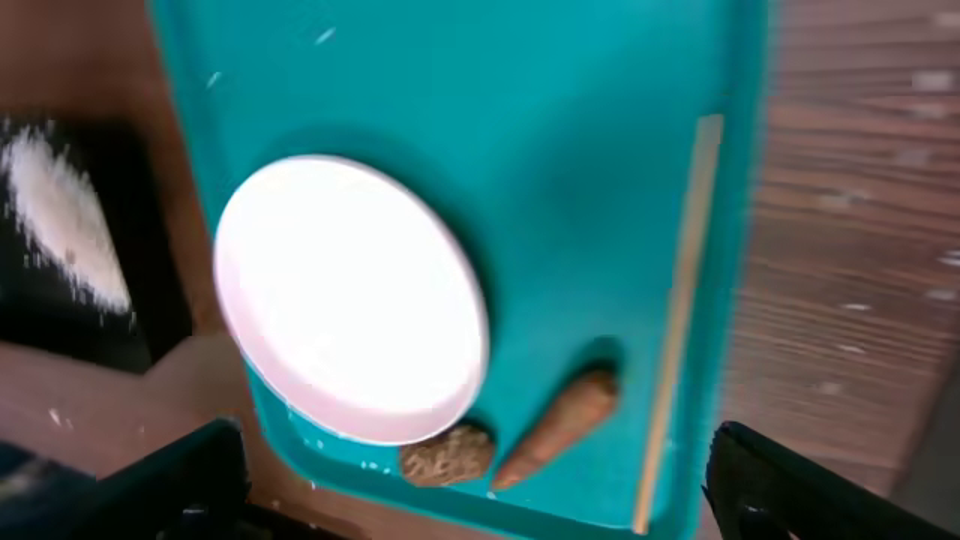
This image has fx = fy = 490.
Left or right of the claw is the plate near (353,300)? left
How far does the plate lie from the point of view of this shot, in centimetres? ~30.6 cm
